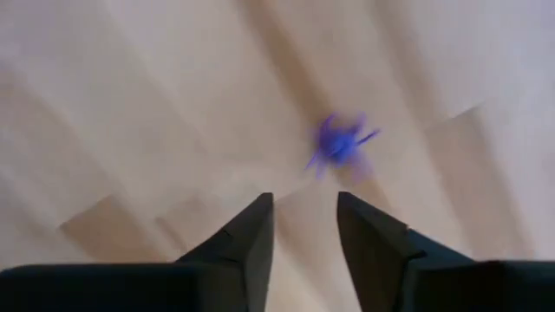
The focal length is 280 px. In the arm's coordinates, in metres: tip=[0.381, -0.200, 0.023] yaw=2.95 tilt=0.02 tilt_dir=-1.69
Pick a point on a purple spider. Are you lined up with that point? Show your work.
Purple spider: pixel (338, 143)
Spot straight below the gripper: (304, 176)
Gap right in the picture ≈ 0.015 m
Gap up in the picture ≈ 0.017 m
Picture right, in the arm's axes = (cos(yaw), sin(yaw)) = (cos(2.95), sin(2.95)) = (-0.982, 0.190)
Picture up, in the arm's axes = (-sin(yaw), cos(yaw)) = (-0.190, -0.982)
Move = gap right × picture right + gap up × picture up = 0.015 × (-0.982, 0.190) + 0.017 × (-0.190, -0.982) = (-0.018, -0.014) m
Goal = tip + move = (0.381, -0.200) + (-0.018, -0.014) = (0.363, -0.214) m
Distance to move = √((-0.018)² + (-0.014)²) = 0.023 m
Lined up (within 0.02 m)? 0.023 ≥ 0.02, so no
